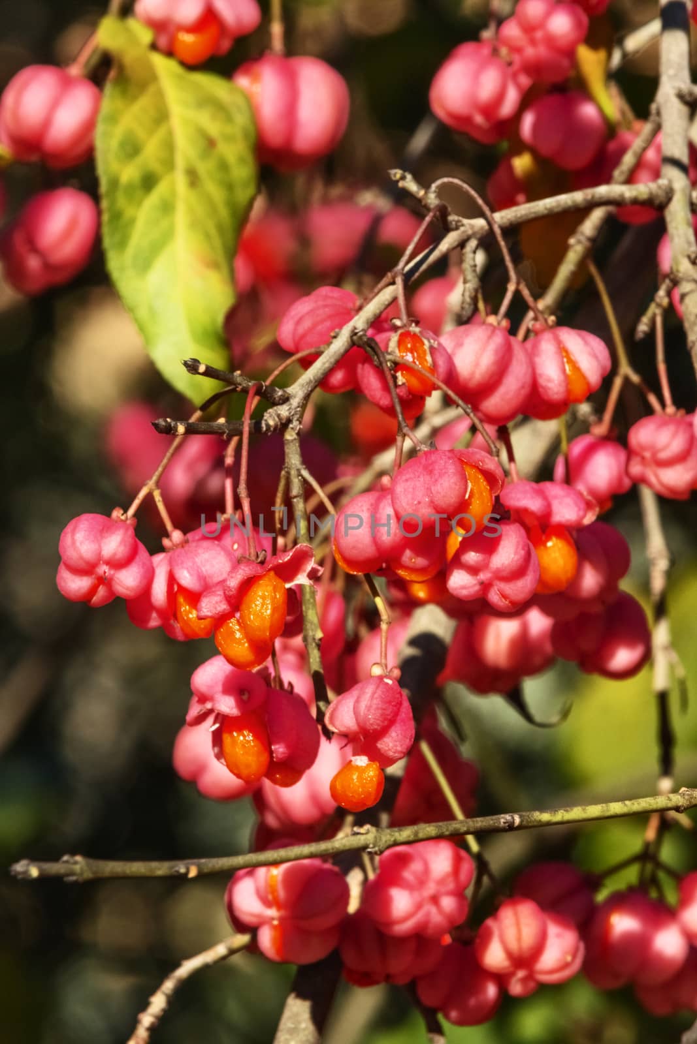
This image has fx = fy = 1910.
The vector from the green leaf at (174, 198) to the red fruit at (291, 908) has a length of 3.6 in.
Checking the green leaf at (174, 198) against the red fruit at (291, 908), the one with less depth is the red fruit.
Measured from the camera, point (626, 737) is 13.0 in away.
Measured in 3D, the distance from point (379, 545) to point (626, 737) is 6.4 in.
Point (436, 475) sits 6.9 in from the camera.
